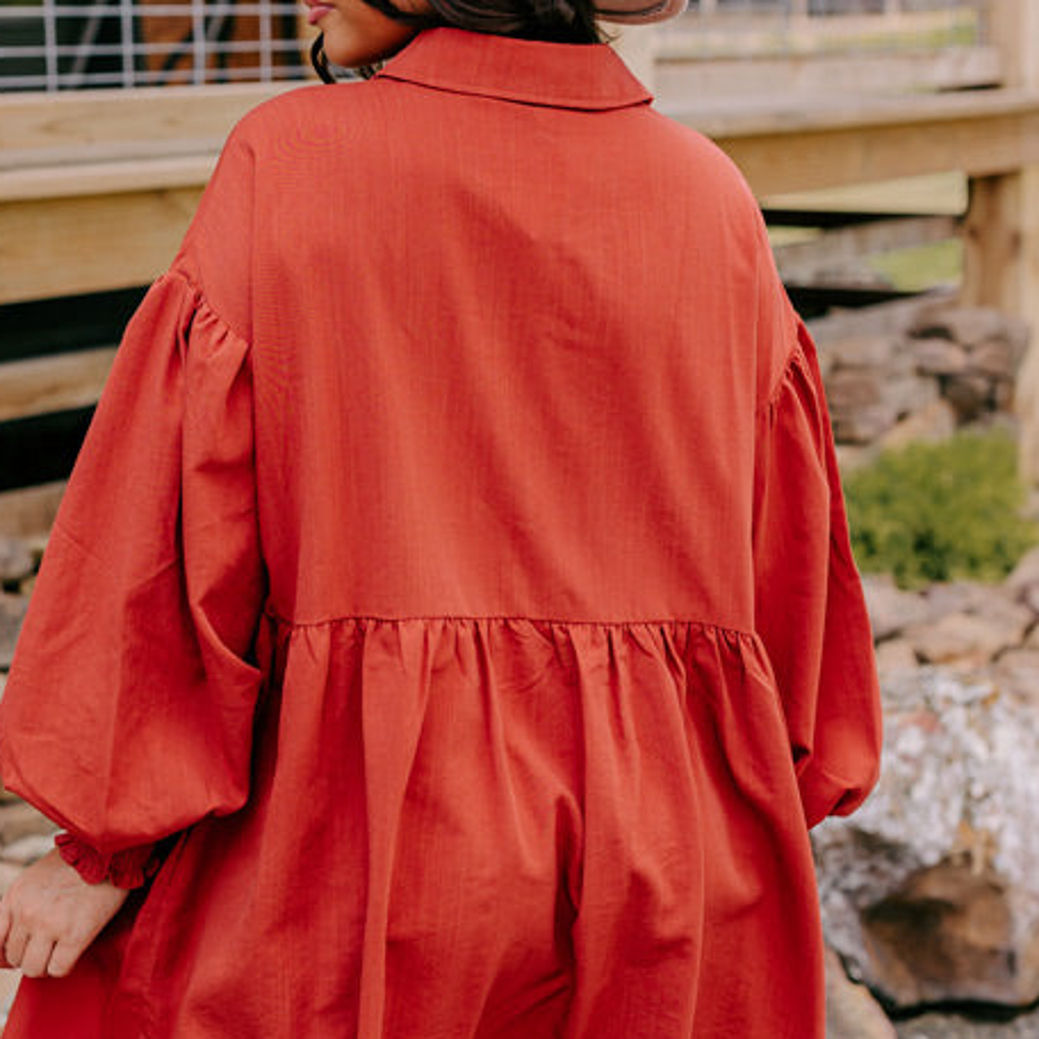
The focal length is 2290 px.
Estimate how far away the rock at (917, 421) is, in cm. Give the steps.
Edges: (879, 450), (951, 405)
Real size ≈ 27.3 cm
Apparent size = √((951 - 879)² + (450 - 405)²) = 85 px
Depth = focal length × real size / apparent size = 2290 × 27.3 / 85 = 735.5 cm
